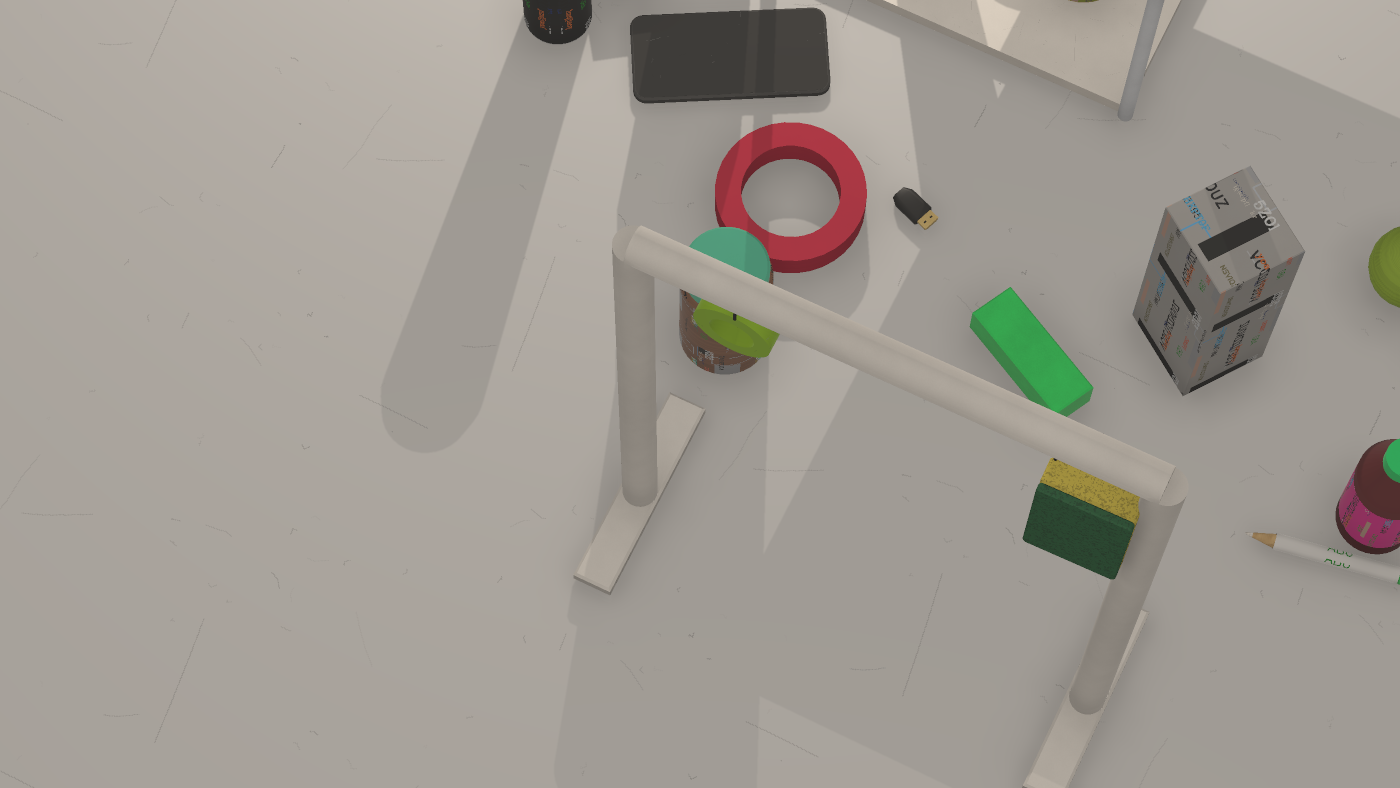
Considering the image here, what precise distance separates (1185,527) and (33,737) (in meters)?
0.86

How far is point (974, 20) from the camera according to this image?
110.35 inches

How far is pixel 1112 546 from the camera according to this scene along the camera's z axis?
224.9cm

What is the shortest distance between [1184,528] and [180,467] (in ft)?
2.45

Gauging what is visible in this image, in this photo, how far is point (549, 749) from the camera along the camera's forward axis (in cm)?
260.4

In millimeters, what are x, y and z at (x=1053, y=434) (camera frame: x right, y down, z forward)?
(214, 25, 2180)

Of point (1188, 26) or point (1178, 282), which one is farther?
point (1188, 26)

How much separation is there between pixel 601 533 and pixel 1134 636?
0.40 metres

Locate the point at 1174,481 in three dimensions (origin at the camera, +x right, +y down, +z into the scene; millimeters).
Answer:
(287, 53, 2183)

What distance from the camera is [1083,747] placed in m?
2.59

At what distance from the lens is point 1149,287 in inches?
104.66

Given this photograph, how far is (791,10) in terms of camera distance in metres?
2.81

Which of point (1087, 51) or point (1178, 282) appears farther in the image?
point (1087, 51)

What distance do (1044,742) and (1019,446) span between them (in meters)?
0.23

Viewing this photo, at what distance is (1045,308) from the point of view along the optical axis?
2.73m

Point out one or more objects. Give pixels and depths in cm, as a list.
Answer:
- plug (914,208): 274.8 cm
- box (1217,280): 252.1 cm

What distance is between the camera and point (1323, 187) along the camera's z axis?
2.77 metres
